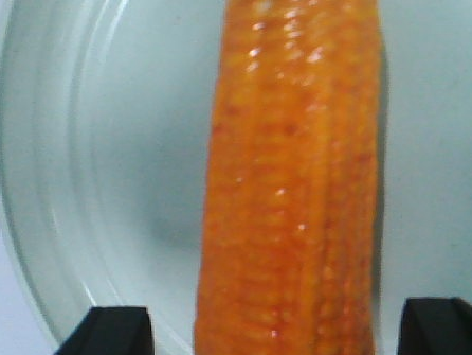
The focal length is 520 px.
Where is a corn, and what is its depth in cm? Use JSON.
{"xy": [284, 329], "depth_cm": 11.4}
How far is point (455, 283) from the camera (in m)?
0.14
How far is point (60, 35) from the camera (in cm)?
16.1
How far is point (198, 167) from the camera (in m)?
0.16
